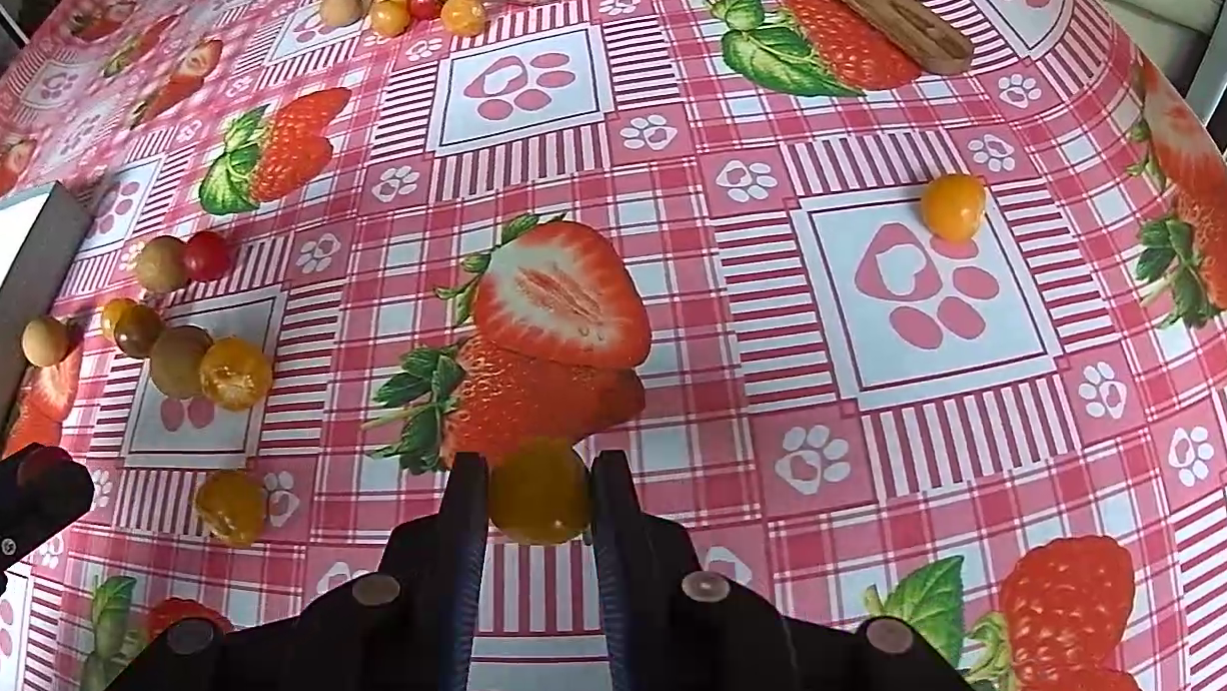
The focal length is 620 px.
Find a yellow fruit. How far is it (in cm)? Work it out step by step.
Position in the image: (541, 485)
Opposite edges: (539, 439), (539, 544)
Size in pixels = 544 - 439 = 105 px
Real size ≈ 2.1 cm
Distance from the camera = focal length · real size / size in pixels = 620 · 2.1 / 105 = 12.4 cm
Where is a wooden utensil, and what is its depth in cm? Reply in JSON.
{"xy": [920, 33], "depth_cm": 19.6}
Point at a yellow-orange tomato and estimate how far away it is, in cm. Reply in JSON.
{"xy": [953, 200], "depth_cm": 15.1}
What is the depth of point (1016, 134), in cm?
16.9
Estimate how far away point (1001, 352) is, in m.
0.139
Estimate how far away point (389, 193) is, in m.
0.232
